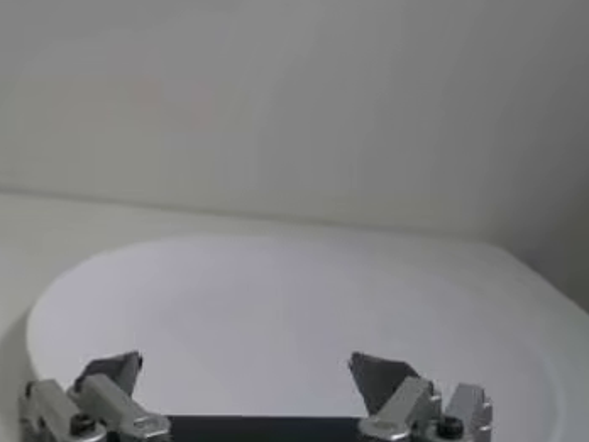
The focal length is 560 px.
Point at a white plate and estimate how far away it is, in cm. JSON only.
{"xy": [246, 314], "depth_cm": 40.8}
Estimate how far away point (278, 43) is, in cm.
59.6
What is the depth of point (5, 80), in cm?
63.0
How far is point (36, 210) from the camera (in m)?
0.619
